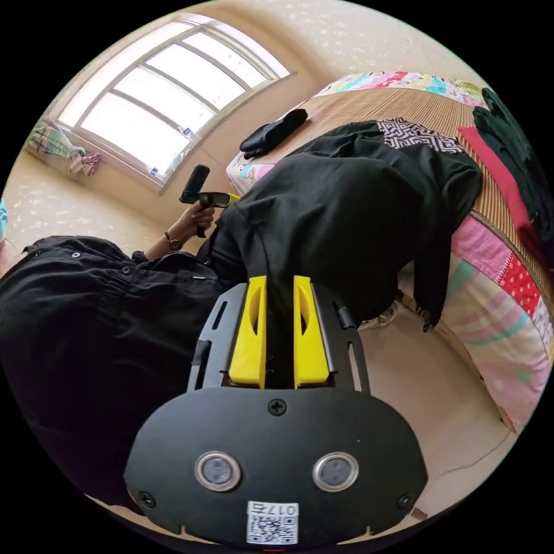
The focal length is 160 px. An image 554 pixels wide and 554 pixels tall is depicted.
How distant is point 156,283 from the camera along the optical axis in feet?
0.720

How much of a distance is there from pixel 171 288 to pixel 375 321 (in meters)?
0.683

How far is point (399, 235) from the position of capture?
0.580ft

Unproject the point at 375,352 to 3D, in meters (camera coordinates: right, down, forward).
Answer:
(0.513, 0.361, 0.696)

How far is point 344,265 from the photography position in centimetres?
18.0

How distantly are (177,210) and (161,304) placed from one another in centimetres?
161.4

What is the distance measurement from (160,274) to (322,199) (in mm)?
286

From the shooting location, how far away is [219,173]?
4.386ft

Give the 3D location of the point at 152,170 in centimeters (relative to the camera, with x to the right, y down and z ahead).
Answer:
(-119.2, -107.7, 104.2)

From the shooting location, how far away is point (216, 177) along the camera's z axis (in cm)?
134.9

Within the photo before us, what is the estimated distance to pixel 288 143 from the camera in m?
0.580

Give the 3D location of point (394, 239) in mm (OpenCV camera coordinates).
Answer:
(158, -59, 179)

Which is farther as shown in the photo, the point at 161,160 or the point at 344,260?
the point at 161,160

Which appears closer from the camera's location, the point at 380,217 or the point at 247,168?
the point at 380,217

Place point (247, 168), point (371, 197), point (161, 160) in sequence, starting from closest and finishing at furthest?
point (371, 197)
point (247, 168)
point (161, 160)

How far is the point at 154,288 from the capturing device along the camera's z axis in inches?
8.25

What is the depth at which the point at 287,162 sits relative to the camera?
278mm

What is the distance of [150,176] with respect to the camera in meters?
1.048

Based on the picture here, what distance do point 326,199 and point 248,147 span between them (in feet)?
2.692

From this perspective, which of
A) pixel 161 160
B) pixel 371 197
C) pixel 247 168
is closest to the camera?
pixel 371 197

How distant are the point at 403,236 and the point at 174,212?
5.938ft

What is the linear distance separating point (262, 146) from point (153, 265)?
2.455ft

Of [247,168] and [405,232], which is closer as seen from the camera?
[405,232]
